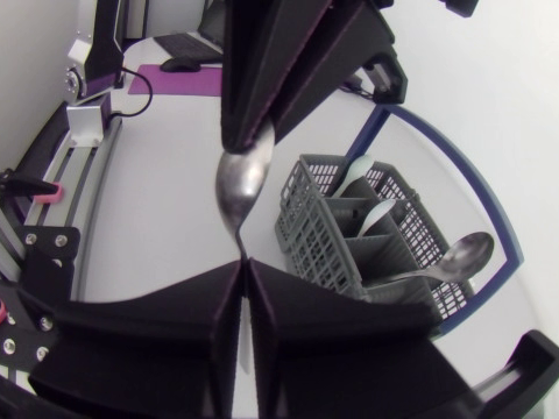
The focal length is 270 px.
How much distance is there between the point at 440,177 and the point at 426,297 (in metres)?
0.605

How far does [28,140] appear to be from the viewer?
1.042m

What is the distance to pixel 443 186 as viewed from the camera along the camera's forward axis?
63.7cm

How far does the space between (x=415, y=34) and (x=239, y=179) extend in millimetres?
1057

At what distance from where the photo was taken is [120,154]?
0.371 metres

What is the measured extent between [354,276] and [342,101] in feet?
2.584

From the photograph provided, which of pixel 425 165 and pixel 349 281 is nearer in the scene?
pixel 349 281

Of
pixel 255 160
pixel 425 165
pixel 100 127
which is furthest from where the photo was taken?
pixel 425 165

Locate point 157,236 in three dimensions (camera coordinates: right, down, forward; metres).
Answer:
(-0.146, 0.035, 0.296)

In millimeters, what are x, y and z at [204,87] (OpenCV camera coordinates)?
(-190, -318, 619)

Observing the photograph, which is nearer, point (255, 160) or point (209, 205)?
point (255, 160)

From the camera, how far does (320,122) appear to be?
653 millimetres

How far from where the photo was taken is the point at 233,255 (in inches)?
12.34

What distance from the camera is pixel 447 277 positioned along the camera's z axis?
190mm

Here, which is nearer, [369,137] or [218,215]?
[369,137]

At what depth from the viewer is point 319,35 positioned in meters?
0.079

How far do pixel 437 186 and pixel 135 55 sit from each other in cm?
105.3

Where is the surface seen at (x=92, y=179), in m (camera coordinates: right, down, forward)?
(-0.233, -0.035, 0.271)

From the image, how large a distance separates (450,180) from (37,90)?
7.144 feet

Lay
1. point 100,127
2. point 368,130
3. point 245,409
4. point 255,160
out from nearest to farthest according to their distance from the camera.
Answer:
point 255,160 → point 245,409 → point 368,130 → point 100,127

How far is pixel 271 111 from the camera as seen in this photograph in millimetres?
78

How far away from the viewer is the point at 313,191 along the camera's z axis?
0.830ft

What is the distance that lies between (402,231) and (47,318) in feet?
1.301
